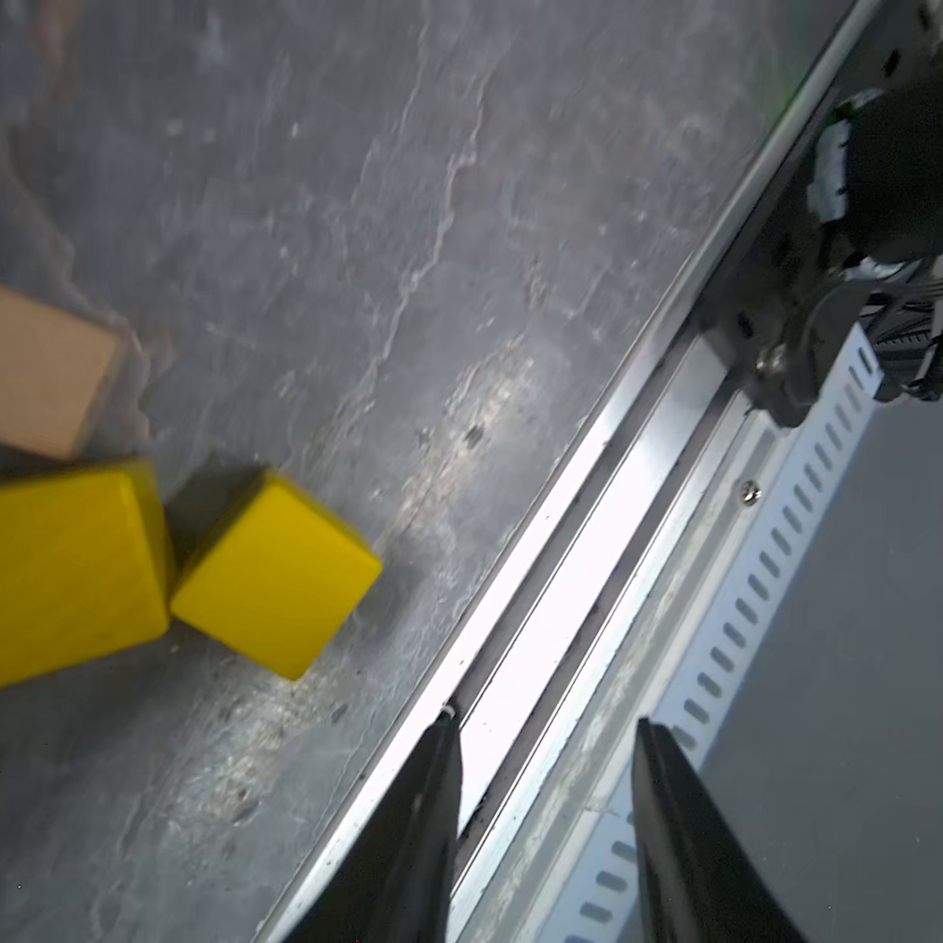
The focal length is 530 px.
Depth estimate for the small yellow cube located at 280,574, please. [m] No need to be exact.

0.11

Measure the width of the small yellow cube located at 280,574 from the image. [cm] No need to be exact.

3

